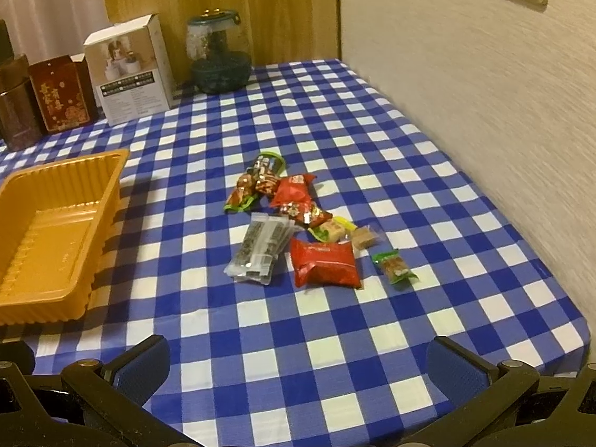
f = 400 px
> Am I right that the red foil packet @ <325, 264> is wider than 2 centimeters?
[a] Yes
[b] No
a
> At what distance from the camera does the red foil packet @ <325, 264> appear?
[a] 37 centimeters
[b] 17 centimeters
a
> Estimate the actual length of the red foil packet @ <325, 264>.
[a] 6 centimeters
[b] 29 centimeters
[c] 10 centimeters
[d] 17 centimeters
a
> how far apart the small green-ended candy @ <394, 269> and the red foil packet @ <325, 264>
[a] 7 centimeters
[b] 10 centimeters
a
